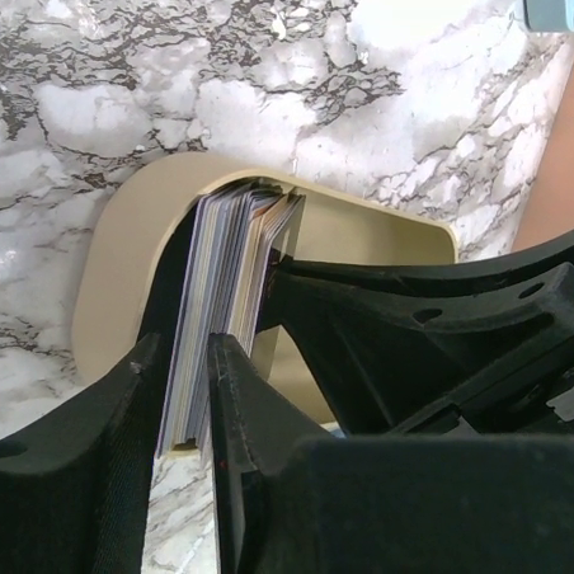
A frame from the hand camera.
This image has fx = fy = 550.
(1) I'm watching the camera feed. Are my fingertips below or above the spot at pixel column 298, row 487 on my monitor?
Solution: The fingertips appear above the spot at pixel column 298, row 487 in the photo.
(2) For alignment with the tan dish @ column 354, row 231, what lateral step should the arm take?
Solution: Roughly 82 mm right.
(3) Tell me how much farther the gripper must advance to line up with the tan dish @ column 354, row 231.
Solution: About 117 mm.
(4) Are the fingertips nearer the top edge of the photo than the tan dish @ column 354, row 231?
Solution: No.
